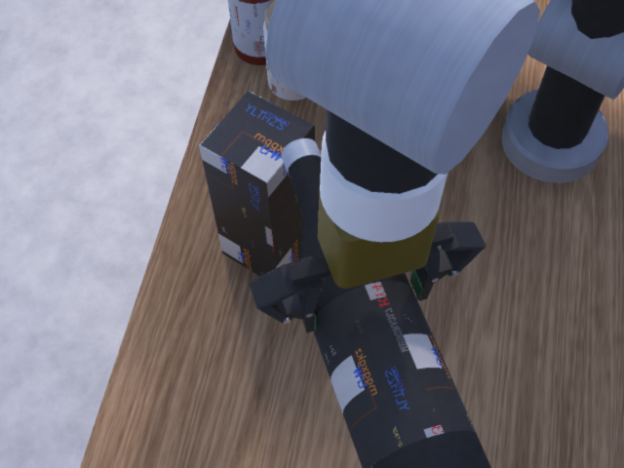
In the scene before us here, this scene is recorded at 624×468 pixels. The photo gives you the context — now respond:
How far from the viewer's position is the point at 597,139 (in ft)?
2.925

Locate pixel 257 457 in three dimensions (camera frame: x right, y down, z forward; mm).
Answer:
(-50, 205, 763)

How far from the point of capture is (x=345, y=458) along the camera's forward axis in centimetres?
76.2

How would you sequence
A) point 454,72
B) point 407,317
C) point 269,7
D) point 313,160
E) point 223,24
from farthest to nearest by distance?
point 223,24
point 269,7
point 313,160
point 407,317
point 454,72

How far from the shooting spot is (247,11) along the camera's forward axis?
3.006 ft

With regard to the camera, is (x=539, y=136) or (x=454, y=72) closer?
(x=454, y=72)

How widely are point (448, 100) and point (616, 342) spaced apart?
56.6cm

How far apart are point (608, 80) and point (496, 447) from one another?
34.9 centimetres

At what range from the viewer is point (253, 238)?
2.580 ft

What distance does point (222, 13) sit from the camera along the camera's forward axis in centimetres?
200.1

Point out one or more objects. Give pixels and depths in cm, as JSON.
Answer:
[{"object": "bottle", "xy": [382, 357], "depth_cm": 52.9}]

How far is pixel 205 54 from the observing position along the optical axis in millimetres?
1938

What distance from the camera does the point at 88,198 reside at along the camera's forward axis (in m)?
1.747

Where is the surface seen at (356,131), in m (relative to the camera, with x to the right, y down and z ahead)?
(0.021, -0.048, 0.387)

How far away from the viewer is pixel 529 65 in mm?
988

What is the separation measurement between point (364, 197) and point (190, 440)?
1.418 ft

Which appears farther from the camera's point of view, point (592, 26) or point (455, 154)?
point (592, 26)

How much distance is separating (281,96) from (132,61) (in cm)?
107.1
